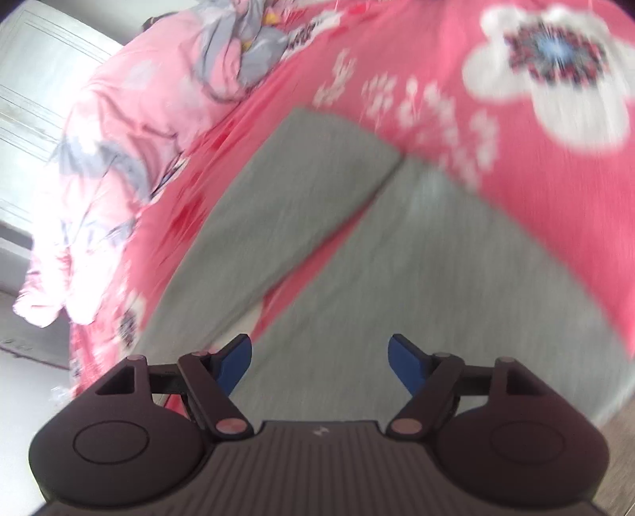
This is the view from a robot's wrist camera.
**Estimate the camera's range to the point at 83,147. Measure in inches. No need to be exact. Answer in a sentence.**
The camera sees the point at 83,147 at a depth of 23 inches.

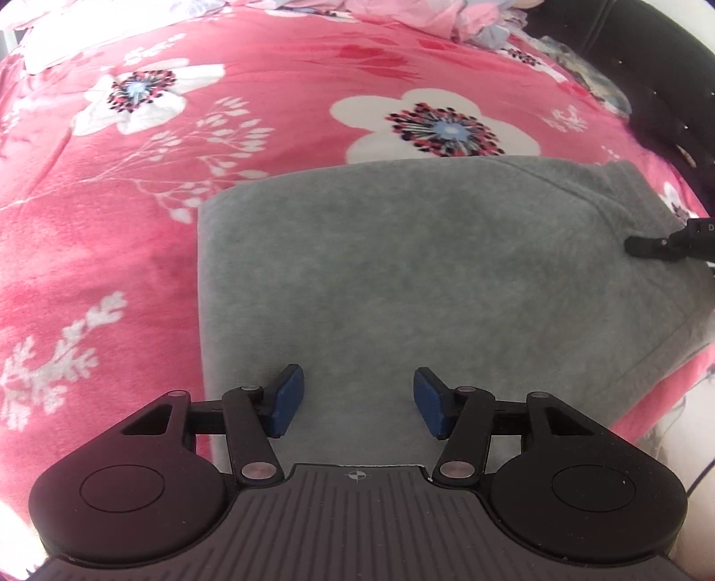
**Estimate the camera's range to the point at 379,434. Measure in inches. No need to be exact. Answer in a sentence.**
The camera sees the point at 379,434 at a depth of 6 inches.

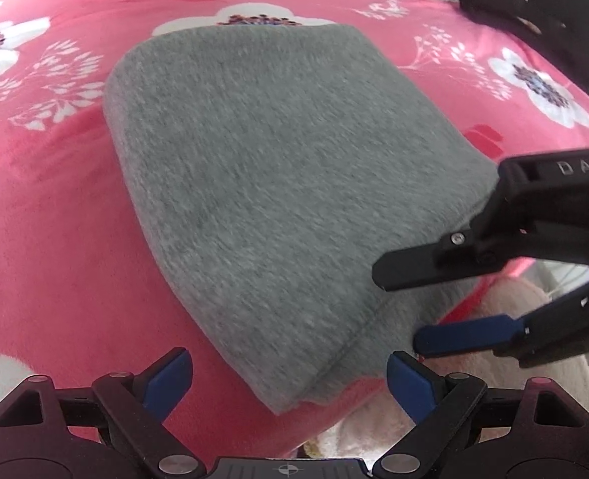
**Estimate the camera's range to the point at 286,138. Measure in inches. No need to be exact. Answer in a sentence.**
The camera sees the point at 286,138 at a depth of 9 inches.

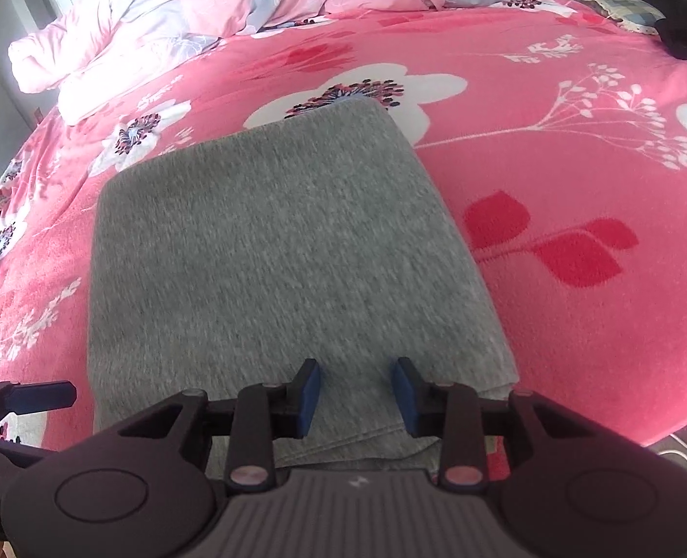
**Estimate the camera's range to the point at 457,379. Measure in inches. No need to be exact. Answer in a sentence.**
The camera sees the point at 457,379 at a depth of 6 inches.

